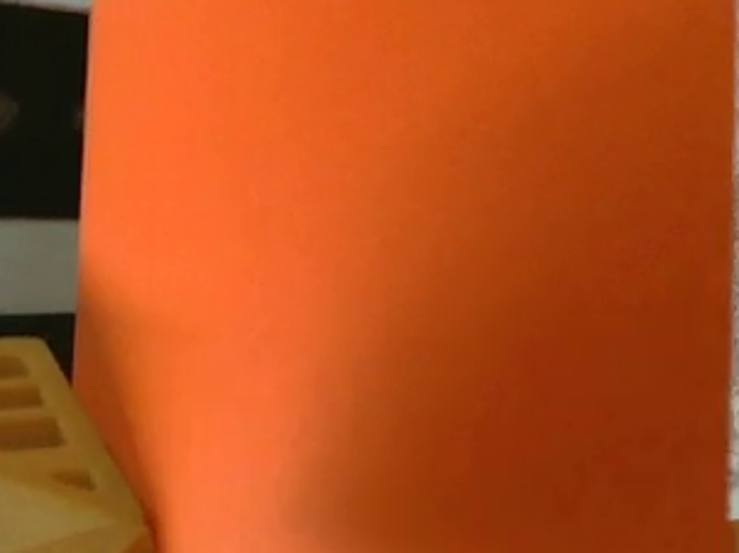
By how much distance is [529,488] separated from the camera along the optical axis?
0.282 ft

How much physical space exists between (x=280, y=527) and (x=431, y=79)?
0.148 feet

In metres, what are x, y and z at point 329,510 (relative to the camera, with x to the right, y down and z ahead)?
(-0.004, 0.022, 0.093)

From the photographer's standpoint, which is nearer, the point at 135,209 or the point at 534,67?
the point at 534,67

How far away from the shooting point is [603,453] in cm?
8.4

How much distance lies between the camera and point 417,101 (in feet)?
0.283

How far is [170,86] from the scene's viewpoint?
101mm

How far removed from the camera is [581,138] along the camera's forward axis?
82mm

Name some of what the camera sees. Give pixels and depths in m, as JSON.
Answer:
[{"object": "paper", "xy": [431, 248], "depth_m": 0.087}]

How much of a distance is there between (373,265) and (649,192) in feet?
0.084

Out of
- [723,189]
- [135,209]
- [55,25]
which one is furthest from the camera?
[55,25]

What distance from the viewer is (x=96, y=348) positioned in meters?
0.120

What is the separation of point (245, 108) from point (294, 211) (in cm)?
1.1

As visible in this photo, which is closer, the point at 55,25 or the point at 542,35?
the point at 542,35

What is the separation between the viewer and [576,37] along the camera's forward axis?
82mm

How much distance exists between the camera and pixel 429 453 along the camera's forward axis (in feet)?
0.292

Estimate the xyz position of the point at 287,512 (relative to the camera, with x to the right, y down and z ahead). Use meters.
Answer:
(-0.008, 0.023, 0.095)
